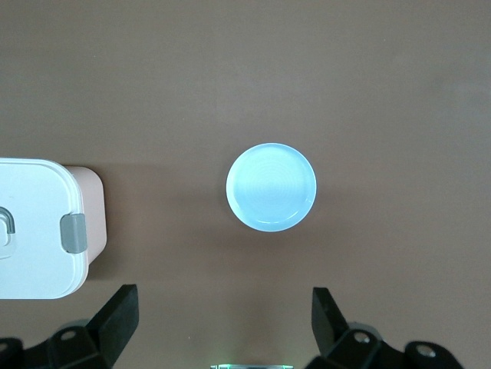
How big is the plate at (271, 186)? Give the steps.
Physical size ≈ 18.5 cm
Edge pixels: (239, 219), (303, 155)
Apparent size = √((303 - 239)² + (219 - 155)²) = 91 px
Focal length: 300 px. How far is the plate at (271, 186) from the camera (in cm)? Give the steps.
Depth = focal length · physical size / apparent size = 300 · 18.5 / 91 = 61.0 cm
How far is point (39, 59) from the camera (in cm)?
58.7
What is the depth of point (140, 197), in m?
0.634
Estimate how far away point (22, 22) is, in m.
0.576
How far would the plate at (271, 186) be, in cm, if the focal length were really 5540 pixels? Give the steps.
Depth = focal length · physical size / apparent size = 5540 · 18.5 / 91 = 1126.3 cm
